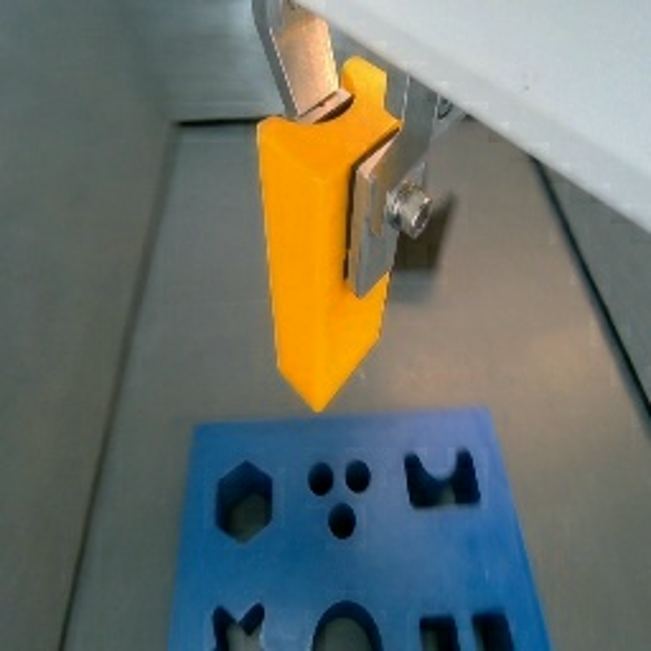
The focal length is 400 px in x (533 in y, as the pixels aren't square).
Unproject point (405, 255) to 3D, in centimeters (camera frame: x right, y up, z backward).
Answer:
(9.4, 5.9, -42.8)

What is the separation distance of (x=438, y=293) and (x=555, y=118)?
0.378 meters

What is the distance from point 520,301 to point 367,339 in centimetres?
30.9

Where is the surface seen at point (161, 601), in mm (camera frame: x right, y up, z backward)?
(-116, -152, -292)

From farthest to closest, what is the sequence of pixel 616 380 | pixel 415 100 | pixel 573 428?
1. pixel 616 380
2. pixel 573 428
3. pixel 415 100

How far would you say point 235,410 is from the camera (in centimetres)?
36.4

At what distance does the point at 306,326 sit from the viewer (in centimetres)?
15.0

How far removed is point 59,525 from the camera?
0.298m

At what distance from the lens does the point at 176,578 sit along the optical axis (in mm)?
253

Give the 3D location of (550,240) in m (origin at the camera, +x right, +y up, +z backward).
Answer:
(0.275, 0.078, -0.466)

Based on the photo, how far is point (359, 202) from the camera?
0.372 ft

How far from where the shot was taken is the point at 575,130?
0.200 feet

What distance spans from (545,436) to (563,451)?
16 millimetres

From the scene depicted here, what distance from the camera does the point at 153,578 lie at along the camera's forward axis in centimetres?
29.9

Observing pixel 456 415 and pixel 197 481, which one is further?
pixel 456 415

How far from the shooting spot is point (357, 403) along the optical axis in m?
0.368

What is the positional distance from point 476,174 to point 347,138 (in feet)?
1.525

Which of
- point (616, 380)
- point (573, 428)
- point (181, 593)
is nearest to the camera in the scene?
point (181, 593)

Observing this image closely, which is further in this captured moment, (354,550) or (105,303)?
(105,303)

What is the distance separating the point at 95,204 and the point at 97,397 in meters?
0.158

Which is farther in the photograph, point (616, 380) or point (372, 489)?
point (616, 380)

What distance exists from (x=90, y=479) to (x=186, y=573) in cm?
12.8

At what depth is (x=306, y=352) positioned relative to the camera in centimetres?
16.0
